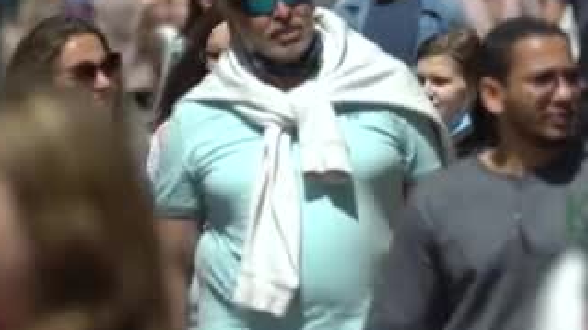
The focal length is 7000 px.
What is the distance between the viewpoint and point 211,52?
63.9ft

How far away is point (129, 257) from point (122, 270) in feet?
0.10

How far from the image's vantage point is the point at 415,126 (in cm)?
1628

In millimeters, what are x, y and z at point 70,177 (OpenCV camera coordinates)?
(-258, 15, 8104)

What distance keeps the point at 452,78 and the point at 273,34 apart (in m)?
4.43

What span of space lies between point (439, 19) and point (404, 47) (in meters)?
0.53

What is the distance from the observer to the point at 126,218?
26.8 ft

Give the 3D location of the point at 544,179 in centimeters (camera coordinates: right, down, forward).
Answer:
(48, 3, 1341)

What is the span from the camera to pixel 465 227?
44.0ft

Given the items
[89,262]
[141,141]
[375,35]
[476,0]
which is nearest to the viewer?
[89,262]

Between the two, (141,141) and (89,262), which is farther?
(141,141)

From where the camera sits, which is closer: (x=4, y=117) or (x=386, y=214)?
(x=4, y=117)

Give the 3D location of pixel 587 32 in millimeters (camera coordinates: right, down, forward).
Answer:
(992, -449, 23689)

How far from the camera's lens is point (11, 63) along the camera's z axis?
16.6 meters

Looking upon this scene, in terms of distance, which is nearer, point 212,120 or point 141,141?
point 212,120

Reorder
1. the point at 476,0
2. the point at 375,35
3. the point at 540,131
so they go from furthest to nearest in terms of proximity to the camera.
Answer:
the point at 476,0
the point at 375,35
the point at 540,131

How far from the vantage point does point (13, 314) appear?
8.14 metres

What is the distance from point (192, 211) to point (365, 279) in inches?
21.5

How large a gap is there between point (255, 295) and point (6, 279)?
300 inches

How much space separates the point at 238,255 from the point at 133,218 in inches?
308

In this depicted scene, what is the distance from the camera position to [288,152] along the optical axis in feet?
52.5

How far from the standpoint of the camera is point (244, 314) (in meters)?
15.9

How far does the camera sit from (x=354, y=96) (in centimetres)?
1615
